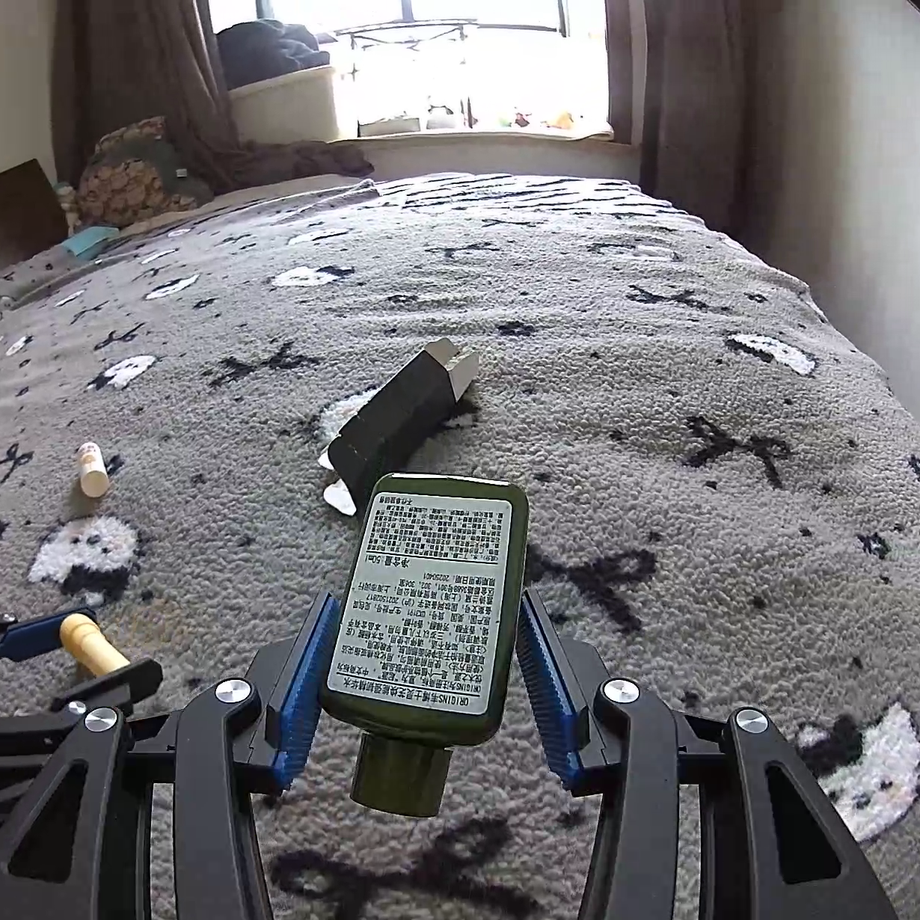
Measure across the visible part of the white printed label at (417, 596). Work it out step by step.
Physical span ≈ 3.5 cm
Edge pixels: (351, 585), (500, 610)
Span in pixels = √((500 − 351)² + (610 − 585)²) = 151 px
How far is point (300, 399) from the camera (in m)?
0.30
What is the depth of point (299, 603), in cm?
19.4
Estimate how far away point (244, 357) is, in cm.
35.7
